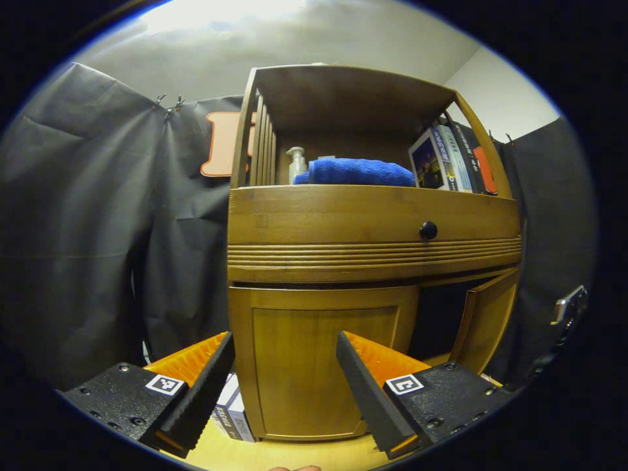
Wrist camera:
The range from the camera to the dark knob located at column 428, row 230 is 9.8 in.
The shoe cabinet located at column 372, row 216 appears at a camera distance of 10.2 in.
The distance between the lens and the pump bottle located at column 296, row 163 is 19.8 in.
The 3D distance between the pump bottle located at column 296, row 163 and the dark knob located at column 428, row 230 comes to 14.8 in.
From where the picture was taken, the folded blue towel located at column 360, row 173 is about 11.6 in away.
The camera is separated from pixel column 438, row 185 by 17.6 in.
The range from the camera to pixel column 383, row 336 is 10.2 in.
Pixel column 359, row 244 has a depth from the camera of 10.1 in.
